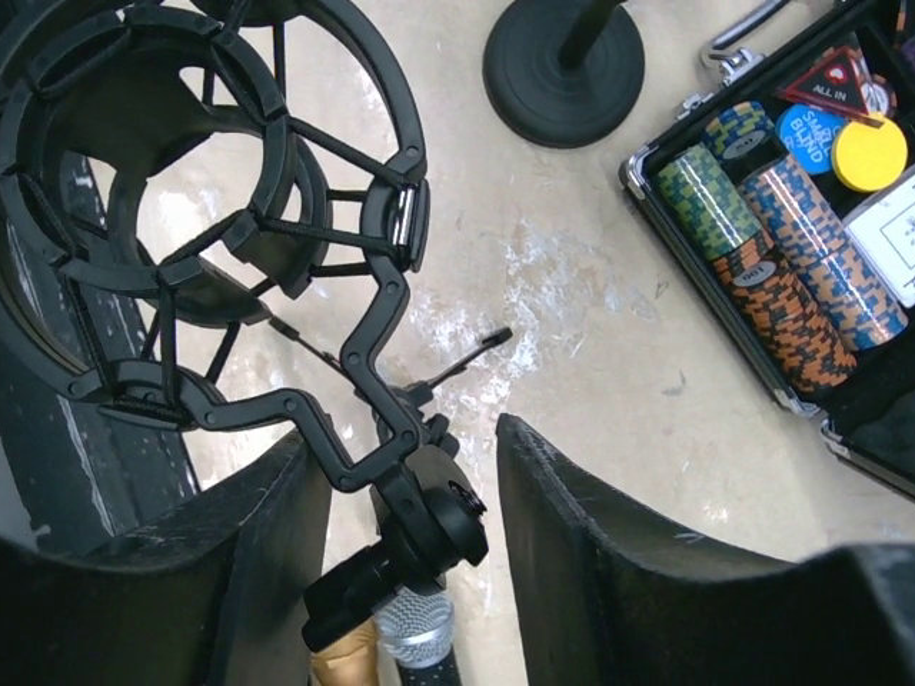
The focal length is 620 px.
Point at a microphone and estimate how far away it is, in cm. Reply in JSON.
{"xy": [415, 620], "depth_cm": 38.4}
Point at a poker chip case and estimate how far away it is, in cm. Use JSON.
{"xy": [911, 403], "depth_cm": 39.0}
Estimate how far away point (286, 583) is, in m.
0.100
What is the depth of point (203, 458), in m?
0.422
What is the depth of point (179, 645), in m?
0.061
